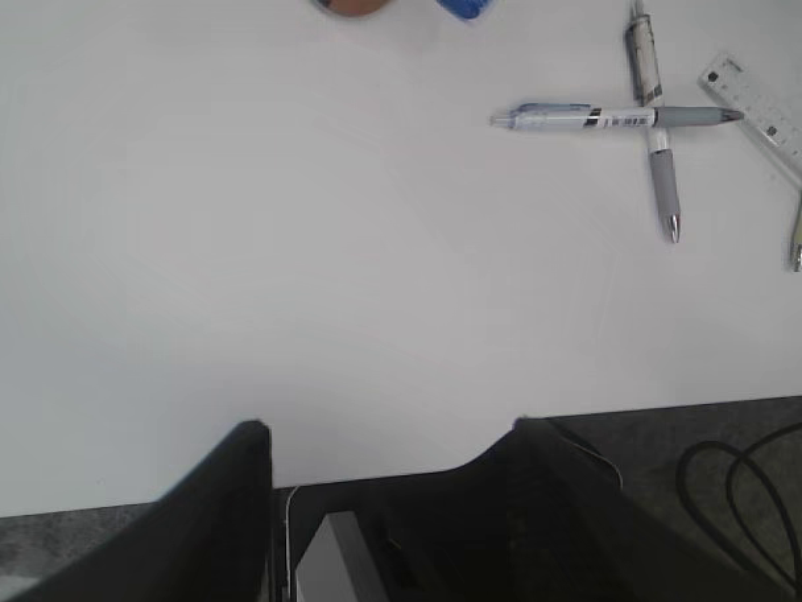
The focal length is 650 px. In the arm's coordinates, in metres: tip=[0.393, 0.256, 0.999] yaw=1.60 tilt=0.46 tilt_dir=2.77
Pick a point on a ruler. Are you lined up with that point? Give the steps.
Ruler: at (756, 118)
Where the gripper would land: (304, 377)
Gap right in the picture ≈ 0.280 m
Gap up in the picture ≈ 0.161 m
Picture right, in the arm's axes = (cos(yaw), sin(yaw)) = (cos(1.60), sin(1.60)) = (-0.029, 1.000)
Picture up, in the arm's axes = (-sin(yaw), cos(yaw)) = (-1.000, -0.029)
Move = gap right × picture right + gap up × picture up = 0.280 × (-0.029, 1.000) + 0.161 × (-1.000, -0.029) = (-0.169, 0.275) m
New position = tip + move = (0.393, 0.256) + (-0.169, 0.275) = (0.224, 0.531) m
Length of the move = √((-0.169)² + 0.275²) = 0.323 m
Lined up (within 0.02 m)? 0.323 ≥ 0.02, so no
